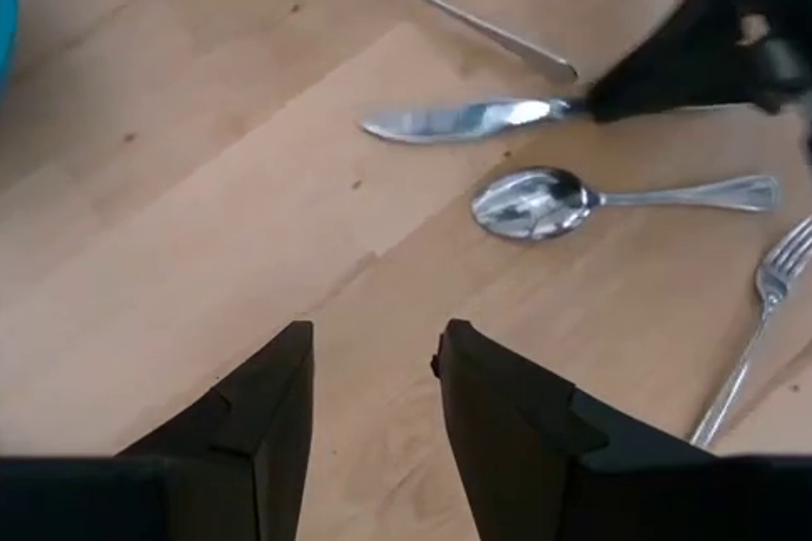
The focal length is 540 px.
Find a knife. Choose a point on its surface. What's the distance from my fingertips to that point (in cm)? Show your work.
Where the fingertips would meet: pixel (380, 351), depth ~ 11.0 cm
Knife: pixel (461, 119), depth ~ 29.3 cm
Ahead = object depth - fingertip depth = 29.3 - 11.0 = 18.3 cm
Right of the fingertips ~ 6.1 cm
Down from the fingertips ~ -9.4 cm
Straight-line distance = sqrt(ahead**2 + right**2 + down**2) = sqrt(18.3**2 + 6.1**2 + (-9.4)**2) = 21.5 cm
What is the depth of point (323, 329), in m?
0.28
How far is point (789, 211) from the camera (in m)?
0.31
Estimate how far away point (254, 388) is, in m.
0.07
